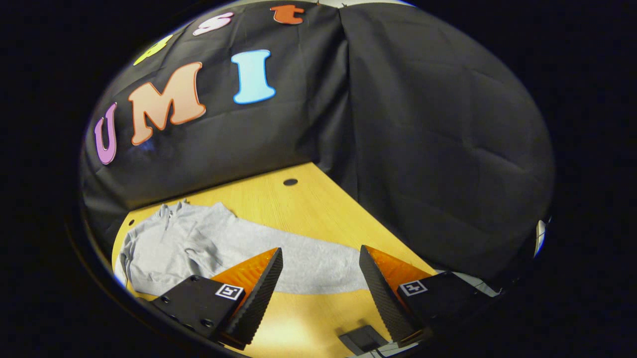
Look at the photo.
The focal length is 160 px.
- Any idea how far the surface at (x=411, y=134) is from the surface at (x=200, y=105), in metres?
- About 0.884 m apart.
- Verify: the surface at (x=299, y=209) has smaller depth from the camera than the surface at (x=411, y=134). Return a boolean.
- True
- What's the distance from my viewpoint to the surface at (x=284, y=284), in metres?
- About 0.248 m.
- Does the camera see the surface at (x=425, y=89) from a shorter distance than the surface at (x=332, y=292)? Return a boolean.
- False
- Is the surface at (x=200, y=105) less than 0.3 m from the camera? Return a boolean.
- False
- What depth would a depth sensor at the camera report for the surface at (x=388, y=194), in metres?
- I'd estimate 0.778 m.
